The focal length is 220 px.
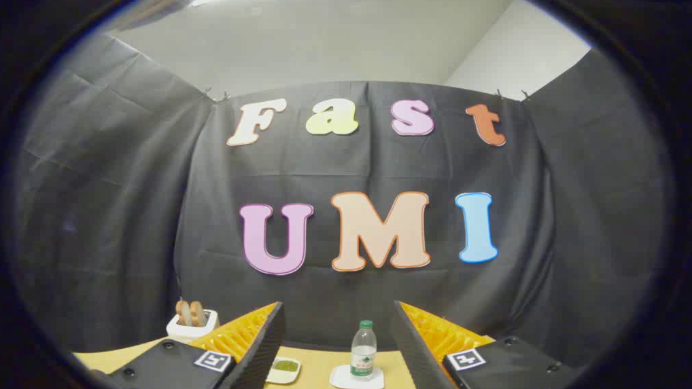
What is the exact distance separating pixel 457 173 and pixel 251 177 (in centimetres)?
83.8

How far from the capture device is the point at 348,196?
0.812 m

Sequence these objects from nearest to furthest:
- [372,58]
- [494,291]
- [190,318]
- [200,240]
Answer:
1. [190,318]
2. [494,291]
3. [200,240]
4. [372,58]

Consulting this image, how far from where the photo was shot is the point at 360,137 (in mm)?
903

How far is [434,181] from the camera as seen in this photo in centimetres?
80.4

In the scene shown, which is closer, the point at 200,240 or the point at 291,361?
the point at 291,361

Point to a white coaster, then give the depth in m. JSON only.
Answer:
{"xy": [348, 381], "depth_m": 0.364}

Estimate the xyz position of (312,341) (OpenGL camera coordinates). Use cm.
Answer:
(-12.1, -59.6, -61.9)

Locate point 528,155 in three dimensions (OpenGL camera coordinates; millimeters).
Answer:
(848, 244, -766)

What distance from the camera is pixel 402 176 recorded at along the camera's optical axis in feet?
2.703

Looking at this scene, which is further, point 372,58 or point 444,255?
point 372,58

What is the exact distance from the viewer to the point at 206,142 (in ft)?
3.101

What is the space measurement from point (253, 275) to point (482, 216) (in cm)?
89.5

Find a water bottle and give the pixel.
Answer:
[364, 349]

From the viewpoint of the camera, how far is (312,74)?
1852 mm

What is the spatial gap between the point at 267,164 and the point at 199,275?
61.5 cm

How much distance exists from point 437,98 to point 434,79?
56.49 inches

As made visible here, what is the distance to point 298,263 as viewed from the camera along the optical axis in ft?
2.377

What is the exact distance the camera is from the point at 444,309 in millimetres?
628
